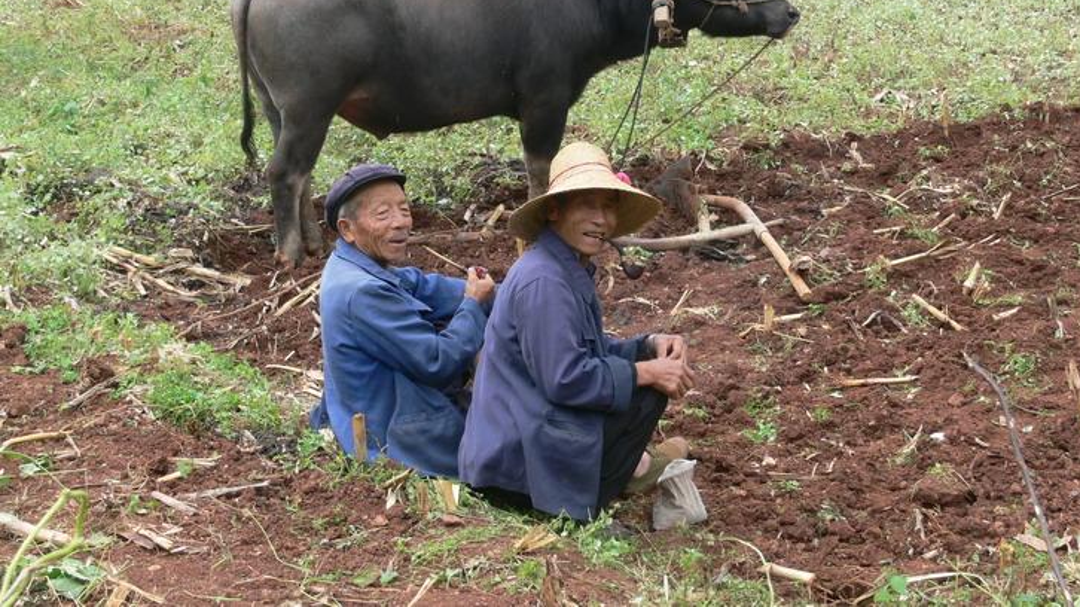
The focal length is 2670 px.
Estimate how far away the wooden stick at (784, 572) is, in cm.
765.6
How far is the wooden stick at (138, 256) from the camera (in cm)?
1320.3
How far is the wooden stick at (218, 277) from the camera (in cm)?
1324.2
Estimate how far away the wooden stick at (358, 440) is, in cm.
849.2
